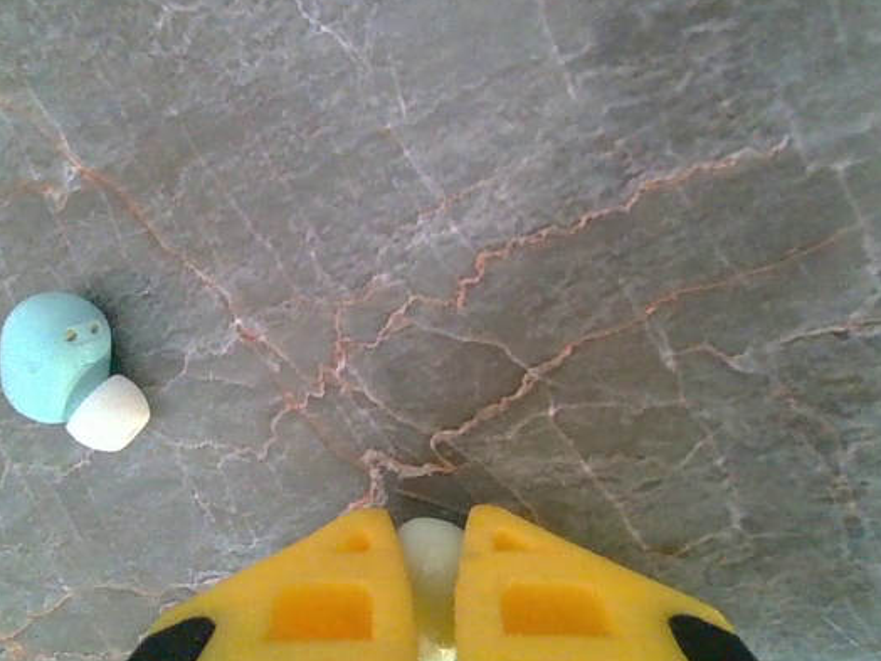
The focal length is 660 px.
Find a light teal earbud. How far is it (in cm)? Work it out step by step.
Pixel: (54, 335)
Opposite edges: (27, 300), (101, 449)
Size in pixels = sqrt((101 - 27)**2 + (449 - 300)**2) = 166 px
Physical size ~ 2.6 cm
Depth = focal length * physical size / size in pixels = 660 * 2.6 / 166 = 10.3 cm
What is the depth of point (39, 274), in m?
0.112
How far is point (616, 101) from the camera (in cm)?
7.1
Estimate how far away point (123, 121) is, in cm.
9.5
